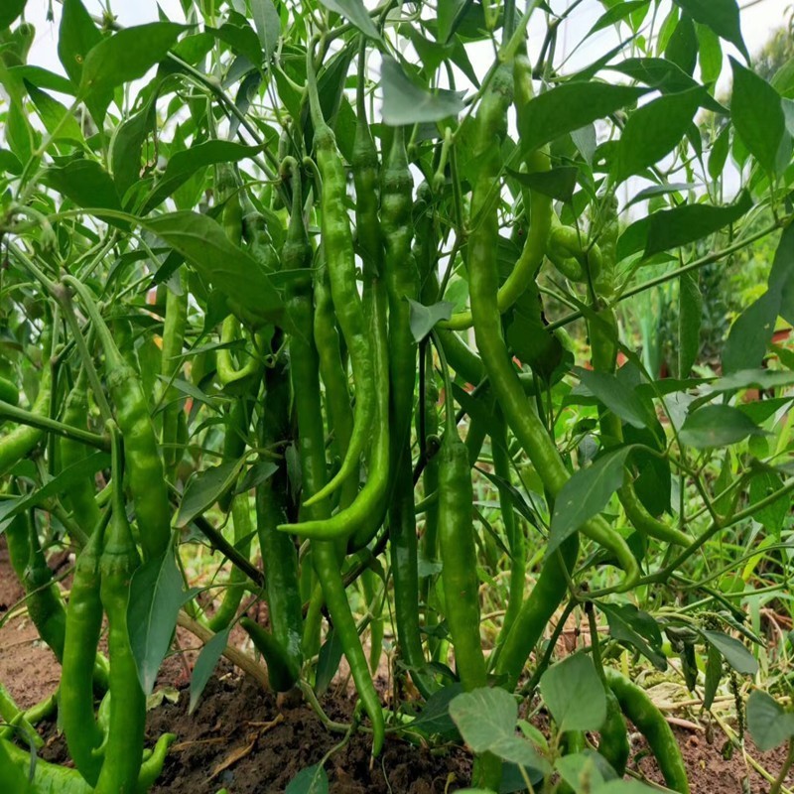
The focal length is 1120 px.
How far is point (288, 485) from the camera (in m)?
0.57
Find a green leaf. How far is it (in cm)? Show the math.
Pixel: (153, 613)
Opposite edges: (145, 693), (169, 548)
Apparent size = sqrt((169 - 145)**2 + (693 - 548)**2) = 147 px
True size ~ 5.8 cm
Depth = focal length * true size / apparent size = 1120 * 5.8 / 147 = 44.2 cm
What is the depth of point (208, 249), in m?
0.43
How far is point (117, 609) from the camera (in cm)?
46.1
